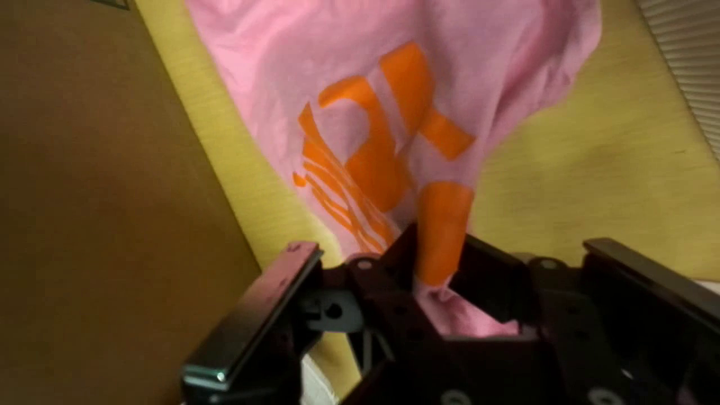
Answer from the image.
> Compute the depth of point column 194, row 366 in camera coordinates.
About 8.4cm
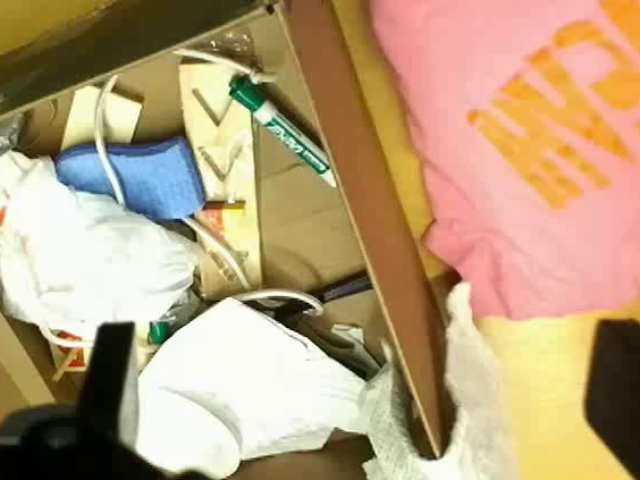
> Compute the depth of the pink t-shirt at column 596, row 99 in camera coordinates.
About 65.3cm
